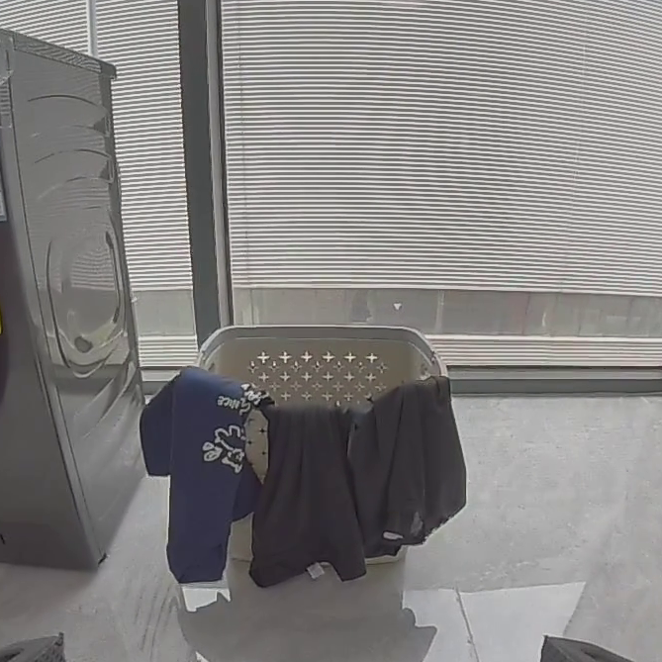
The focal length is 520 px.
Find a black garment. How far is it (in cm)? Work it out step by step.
Location: (403, 440)
Opposite edges: (350, 476), (462, 456)
Size in the image = sqrt((462 - 350)^2 + (476 - 456)^2) = 114 px
Real size: about 16.5 cm
Depth = focal length * real size / size in the image = 520 * 16.5 / 114 = 75.3 cm
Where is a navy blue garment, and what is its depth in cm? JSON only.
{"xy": [192, 425], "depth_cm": 71.3}
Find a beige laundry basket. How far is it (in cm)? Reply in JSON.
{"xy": [343, 366], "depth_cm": 96.0}
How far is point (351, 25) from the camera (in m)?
1.13
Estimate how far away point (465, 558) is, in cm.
87.3
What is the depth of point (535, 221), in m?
1.33
